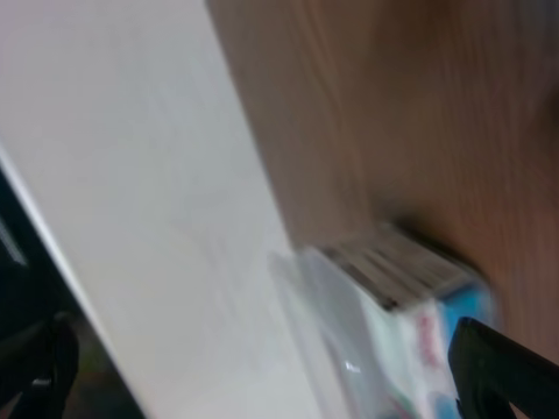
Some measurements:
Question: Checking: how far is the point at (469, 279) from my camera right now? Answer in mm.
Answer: 219 mm

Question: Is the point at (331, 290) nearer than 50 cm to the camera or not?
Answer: yep

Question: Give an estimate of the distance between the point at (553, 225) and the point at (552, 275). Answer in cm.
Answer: 2.7 cm

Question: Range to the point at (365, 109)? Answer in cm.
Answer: 26.3 cm

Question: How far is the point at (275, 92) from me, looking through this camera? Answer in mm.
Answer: 416 mm

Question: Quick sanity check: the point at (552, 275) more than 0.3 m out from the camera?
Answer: nope

